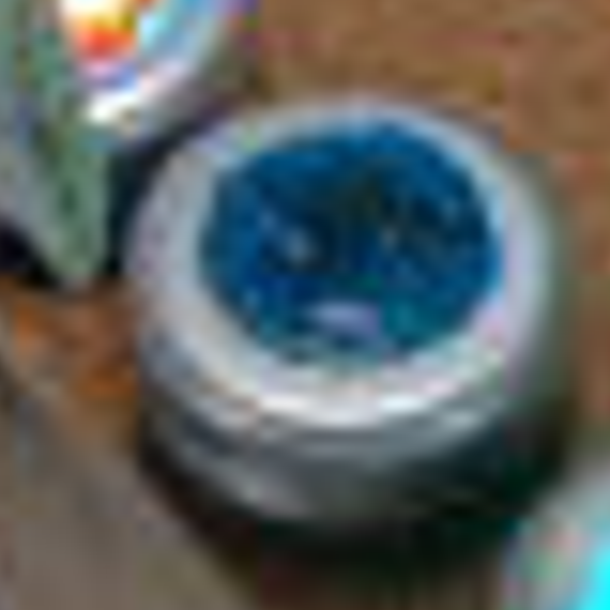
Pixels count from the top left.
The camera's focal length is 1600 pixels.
Can you see whether the surface at (526, 160) or the surface at (205, 282) is farther from the camera? Answer: surface at (526, 160)
how far away is the surface at (221, 373) from the camera in this shot
(in centimetres) Answer: 22.9
What's the camera's distance to the surface at (327, 556)? (in centimetres) Answer: 24.6
Could you work out the distance between the surface at (221, 373) and the surface at (556, 434)? (in centimetres) Answer: 5.5
Give me the range from the camera to the surface at (556, 434). (in centimetres) Answer: 24.8
Work out how far the surface at (434, 312) is from the camera's viewpoint. (in centimetres) Answer: 22.8
